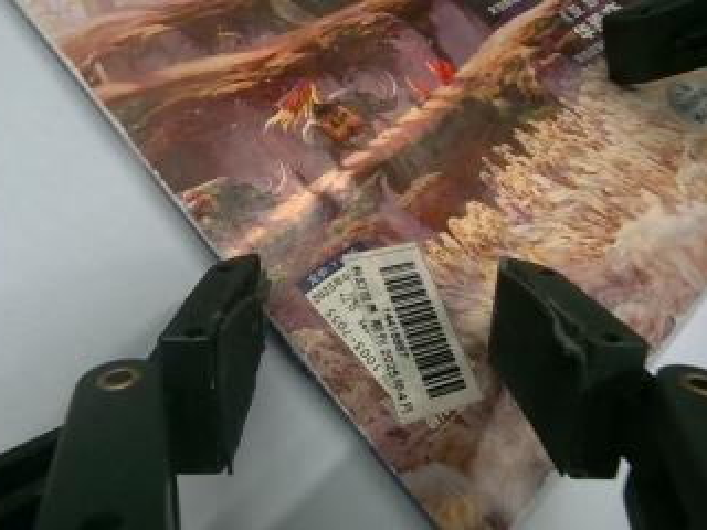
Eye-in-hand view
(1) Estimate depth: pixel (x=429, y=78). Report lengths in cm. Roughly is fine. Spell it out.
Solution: Fifteen centimetres.
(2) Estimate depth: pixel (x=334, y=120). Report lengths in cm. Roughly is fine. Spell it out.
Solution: Thirteen centimetres.
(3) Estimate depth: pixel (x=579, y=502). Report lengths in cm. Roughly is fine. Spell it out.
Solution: Ten centimetres.
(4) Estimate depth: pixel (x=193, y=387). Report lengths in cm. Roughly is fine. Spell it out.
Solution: Seven centimetres.
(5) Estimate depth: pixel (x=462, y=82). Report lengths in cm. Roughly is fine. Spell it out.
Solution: Fifteen centimetres.
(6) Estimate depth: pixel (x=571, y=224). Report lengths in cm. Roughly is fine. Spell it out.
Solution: Thirteen centimetres.
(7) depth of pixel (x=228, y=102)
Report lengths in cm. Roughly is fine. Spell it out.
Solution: Thirteen centimetres.
